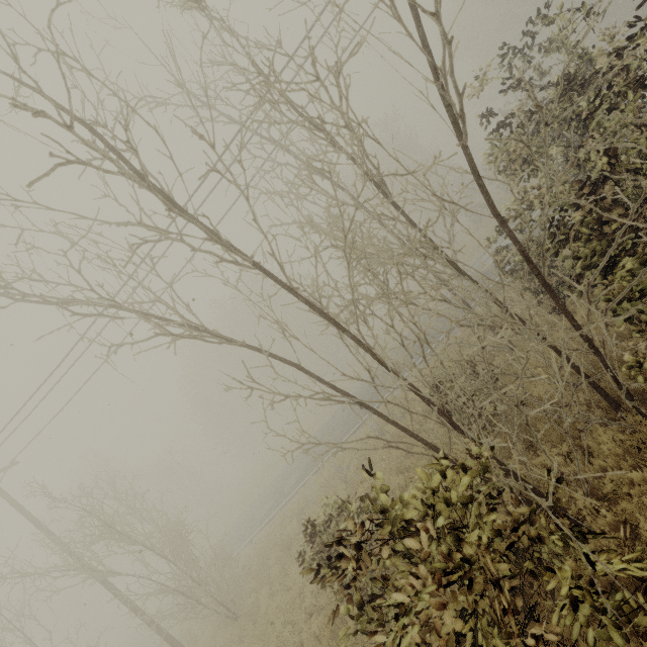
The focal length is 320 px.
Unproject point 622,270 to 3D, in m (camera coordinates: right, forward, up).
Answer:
(4.24, 4.59, 0.75)

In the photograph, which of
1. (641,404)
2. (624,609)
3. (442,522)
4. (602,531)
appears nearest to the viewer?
(442,522)

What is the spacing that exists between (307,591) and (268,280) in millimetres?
30496

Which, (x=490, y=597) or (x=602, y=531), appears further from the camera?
(x=602, y=531)

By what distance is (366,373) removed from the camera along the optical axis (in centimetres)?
2630

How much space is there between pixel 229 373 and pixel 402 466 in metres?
33.9

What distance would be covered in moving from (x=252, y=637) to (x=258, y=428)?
34.2 m

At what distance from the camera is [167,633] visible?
13.7 m

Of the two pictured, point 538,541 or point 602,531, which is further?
point 602,531

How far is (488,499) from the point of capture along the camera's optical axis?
4.64m

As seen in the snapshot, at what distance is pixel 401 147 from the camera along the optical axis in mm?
34906

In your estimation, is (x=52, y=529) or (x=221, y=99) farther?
(x=52, y=529)

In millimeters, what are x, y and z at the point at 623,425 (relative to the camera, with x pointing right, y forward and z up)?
(4579, 4941, -1552)

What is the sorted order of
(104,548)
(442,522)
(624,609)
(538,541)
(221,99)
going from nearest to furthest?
(442,522) < (538,541) < (624,609) < (221,99) < (104,548)

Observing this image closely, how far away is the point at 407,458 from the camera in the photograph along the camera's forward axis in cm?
1098

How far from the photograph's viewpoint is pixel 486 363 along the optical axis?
5461 millimetres

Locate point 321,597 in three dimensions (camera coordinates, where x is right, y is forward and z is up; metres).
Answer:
(-0.04, 8.52, -7.23)

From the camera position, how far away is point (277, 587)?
1166 centimetres

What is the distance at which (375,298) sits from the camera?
3.96 meters
